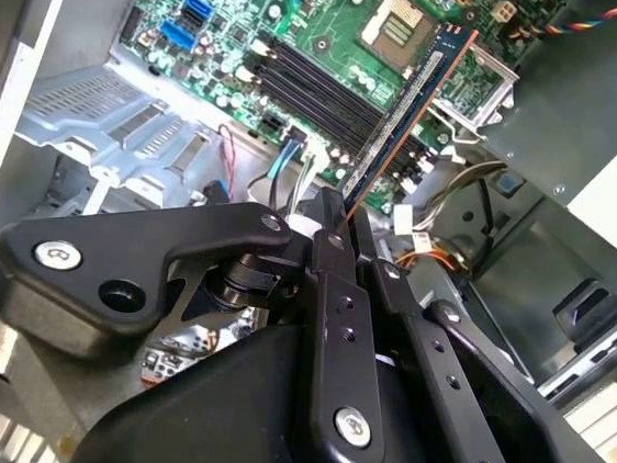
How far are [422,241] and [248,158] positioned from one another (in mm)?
157

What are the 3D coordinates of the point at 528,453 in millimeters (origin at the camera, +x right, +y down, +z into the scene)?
(44, 44, 84)

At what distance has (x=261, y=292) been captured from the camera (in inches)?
4.28

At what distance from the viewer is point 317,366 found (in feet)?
0.234

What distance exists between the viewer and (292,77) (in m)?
0.315

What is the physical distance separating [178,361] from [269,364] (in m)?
0.268

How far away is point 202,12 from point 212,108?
68 millimetres

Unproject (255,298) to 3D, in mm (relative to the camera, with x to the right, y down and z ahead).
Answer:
(-13, 17, 109)

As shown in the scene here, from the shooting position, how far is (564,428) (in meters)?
0.087

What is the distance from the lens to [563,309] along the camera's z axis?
249mm

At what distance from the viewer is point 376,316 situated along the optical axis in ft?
0.362

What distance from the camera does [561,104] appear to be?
26.1cm

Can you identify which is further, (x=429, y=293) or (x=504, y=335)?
(x=429, y=293)

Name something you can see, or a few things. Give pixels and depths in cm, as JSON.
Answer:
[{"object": "ram", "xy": [408, 104], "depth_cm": 13.8}]

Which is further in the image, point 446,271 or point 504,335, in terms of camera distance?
point 446,271

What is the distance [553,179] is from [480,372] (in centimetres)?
17.5

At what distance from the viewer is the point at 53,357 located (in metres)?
0.066

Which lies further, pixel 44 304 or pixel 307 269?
pixel 307 269
